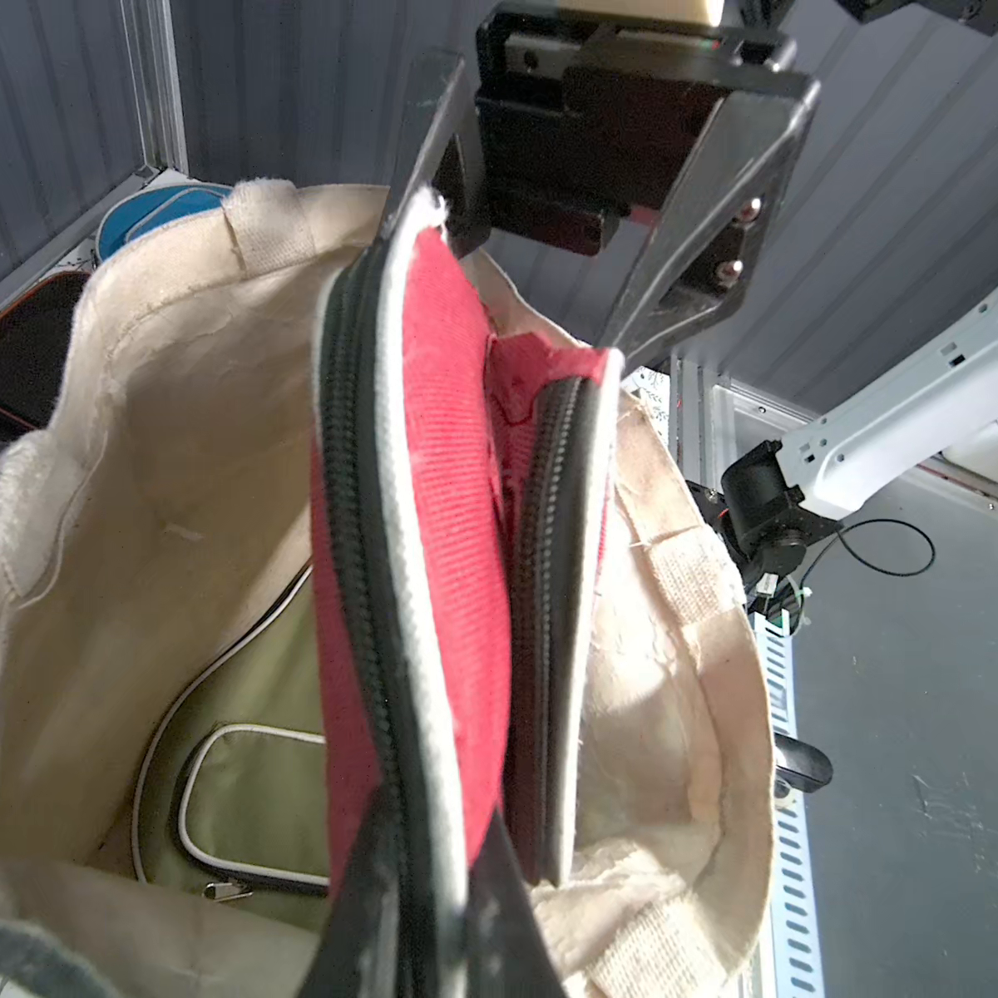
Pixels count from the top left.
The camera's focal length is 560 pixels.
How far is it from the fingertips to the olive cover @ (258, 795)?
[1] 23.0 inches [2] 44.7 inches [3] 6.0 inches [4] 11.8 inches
[4] 11.8 inches
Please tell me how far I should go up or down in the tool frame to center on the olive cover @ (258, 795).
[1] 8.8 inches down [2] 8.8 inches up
[1] 8.8 inches down
